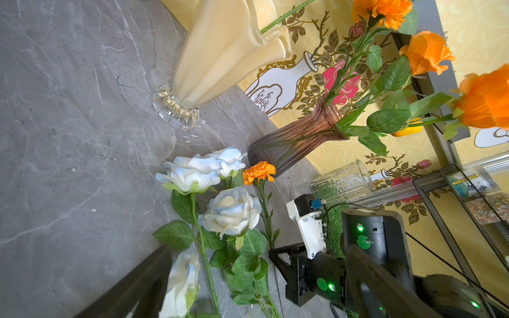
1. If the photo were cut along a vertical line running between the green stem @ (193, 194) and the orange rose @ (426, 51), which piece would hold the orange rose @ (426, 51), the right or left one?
right
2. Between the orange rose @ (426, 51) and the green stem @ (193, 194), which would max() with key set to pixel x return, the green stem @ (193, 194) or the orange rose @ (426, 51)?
the orange rose
